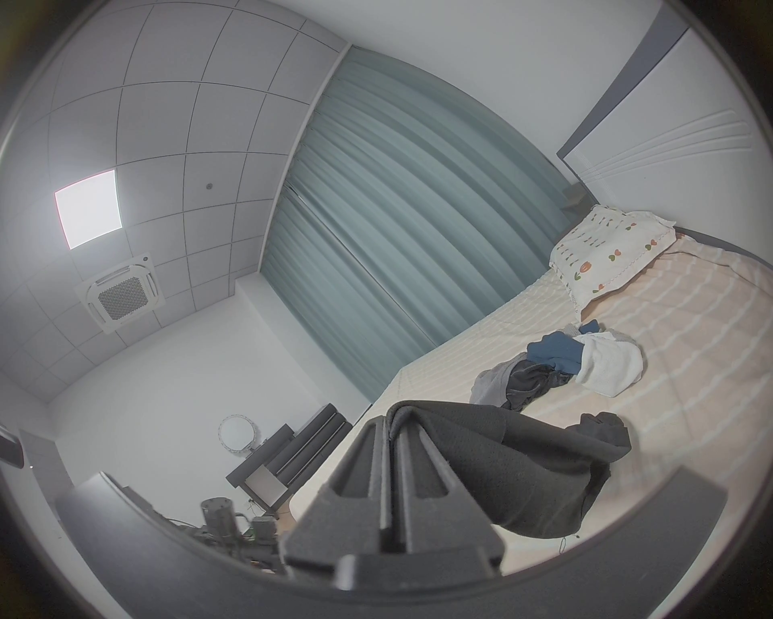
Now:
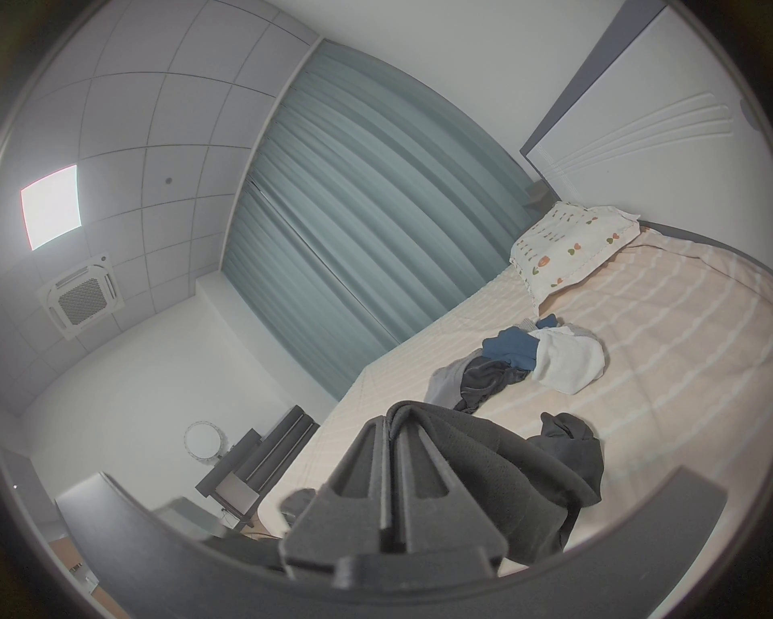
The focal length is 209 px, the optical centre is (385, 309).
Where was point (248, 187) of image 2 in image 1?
[286, 192]
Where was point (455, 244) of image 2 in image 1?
[493, 248]
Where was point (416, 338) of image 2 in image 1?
[454, 341]
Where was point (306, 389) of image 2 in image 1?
[340, 388]
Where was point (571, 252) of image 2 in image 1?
[612, 258]
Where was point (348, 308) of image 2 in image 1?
[385, 310]
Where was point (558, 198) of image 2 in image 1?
[596, 202]
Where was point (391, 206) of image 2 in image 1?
[429, 210]
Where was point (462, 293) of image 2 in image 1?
[499, 297]
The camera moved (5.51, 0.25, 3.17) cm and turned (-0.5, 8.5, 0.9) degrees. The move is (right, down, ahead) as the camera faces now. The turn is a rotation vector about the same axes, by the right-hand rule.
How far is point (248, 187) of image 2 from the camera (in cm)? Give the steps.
Match in image 1: (286, 192)
Lens distortion: too large to triangulate
Depth by eye ≈ 193.8 cm
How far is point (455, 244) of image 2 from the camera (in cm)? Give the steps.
Match in image 1: (493, 248)
Lens distortion: too large to triangulate
Depth by eye ≈ 146.9 cm
